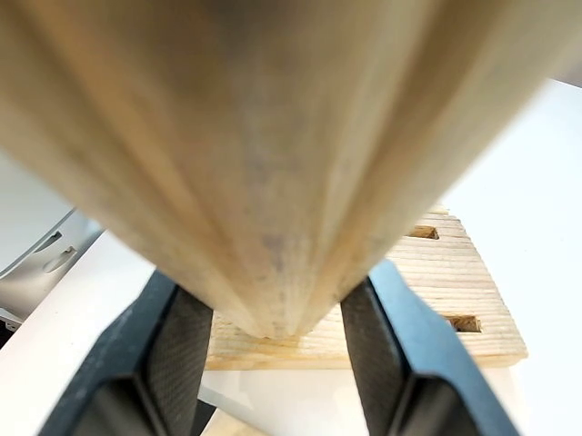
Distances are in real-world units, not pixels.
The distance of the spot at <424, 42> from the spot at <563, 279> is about 29.3 cm.
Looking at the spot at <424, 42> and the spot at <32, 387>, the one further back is the spot at <32, 387>.
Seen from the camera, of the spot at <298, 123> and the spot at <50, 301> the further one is the spot at <50, 301>.
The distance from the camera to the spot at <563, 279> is 22.9 cm.
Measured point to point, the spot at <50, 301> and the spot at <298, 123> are 24.0 cm apart.
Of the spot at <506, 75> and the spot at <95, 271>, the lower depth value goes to the spot at <506, 75>.
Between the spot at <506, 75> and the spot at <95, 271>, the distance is 25.5 cm.
